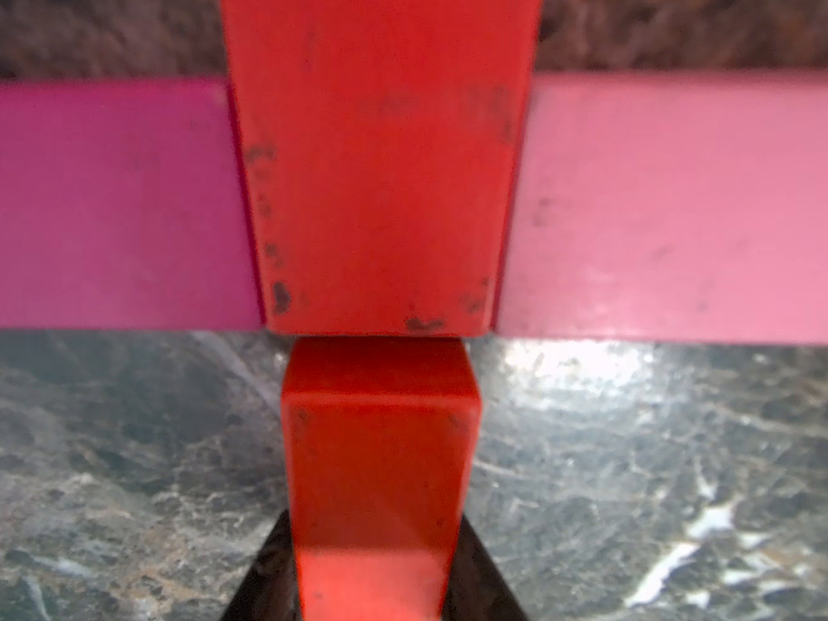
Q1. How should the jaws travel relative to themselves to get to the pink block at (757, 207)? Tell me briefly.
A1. Approximately 4.2 centimetres right, 7.6 centimetres up and 1.8 centimetres back.

